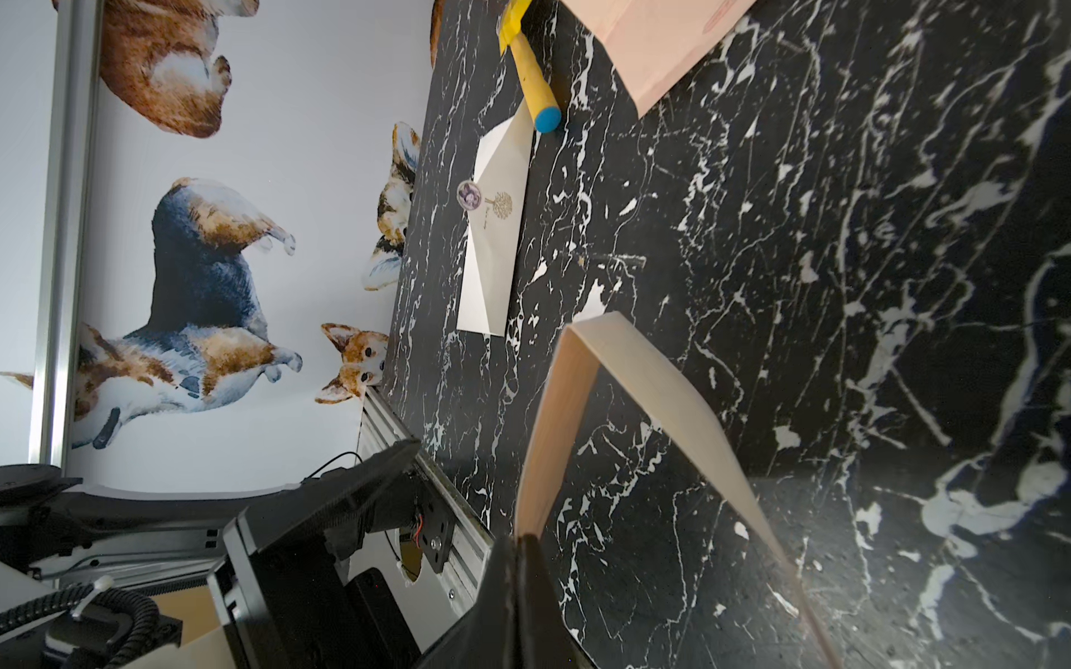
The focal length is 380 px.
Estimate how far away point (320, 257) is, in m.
0.657
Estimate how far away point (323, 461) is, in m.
0.752
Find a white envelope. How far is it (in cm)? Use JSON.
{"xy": [500, 175], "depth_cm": 36.4}
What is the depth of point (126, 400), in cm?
56.0
